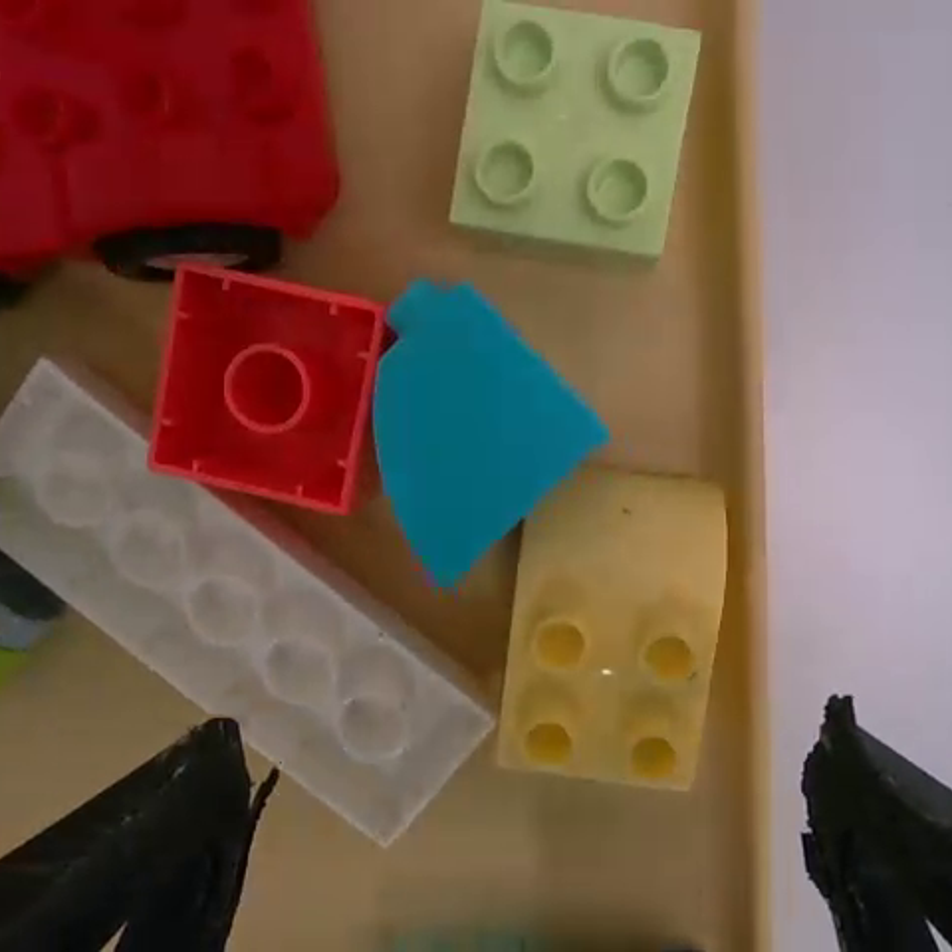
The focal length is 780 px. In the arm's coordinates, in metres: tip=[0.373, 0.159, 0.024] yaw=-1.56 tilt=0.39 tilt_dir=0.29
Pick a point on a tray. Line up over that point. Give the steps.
Tray: pixel (746, 437)
Where the gripper would land: (542, 686)
Gap right in the image ~ 0.034 m
Gap up in the image ~ 0.040 m
Image right, in the arm's axes = (cos(yaw), sin(yaw)) = (cos(-1.56), sin(-1.56)) = (0.011, -1.000)
Image up, in the arm's axes = (-sin(yaw), cos(yaw)) = (1.000, 0.011)
Move = gap right * image right + gap up * image up = 0.034 * (0.011, -1.000) + 0.040 * (1.000, 0.011) = (0.040, -0.034) m
Goal = tip + move = (0.373, 0.159) + (0.040, -0.034) = (0.413, 0.125) m
Distance to move = sqrt(0.040**2 + (-0.034)**2) = 0.052 m
Already lined up (within 0.02 m)? 0.052 >= 0.02, so no
